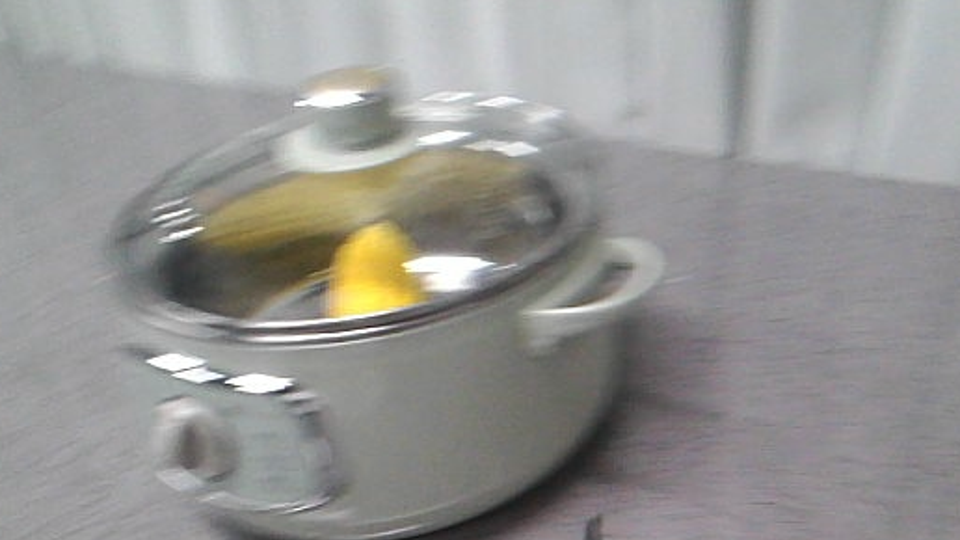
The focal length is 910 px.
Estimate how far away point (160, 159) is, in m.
0.878
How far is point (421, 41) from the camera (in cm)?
86.9
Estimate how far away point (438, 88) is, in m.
0.892
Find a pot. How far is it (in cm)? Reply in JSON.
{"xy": [400, 317], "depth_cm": 36.9}
